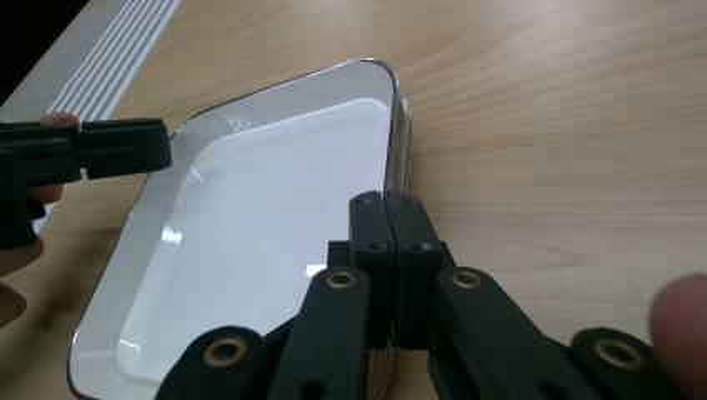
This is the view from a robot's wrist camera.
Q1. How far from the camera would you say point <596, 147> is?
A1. 138 millimeters

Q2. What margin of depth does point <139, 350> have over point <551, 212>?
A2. 46 millimeters

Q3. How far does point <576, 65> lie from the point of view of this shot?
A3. 159 millimeters

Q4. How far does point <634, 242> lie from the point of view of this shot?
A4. 117 millimeters

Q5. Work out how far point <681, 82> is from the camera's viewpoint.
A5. 136 millimeters

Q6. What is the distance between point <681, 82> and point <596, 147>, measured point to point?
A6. 40 millimeters

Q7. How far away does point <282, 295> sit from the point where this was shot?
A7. 161 millimeters

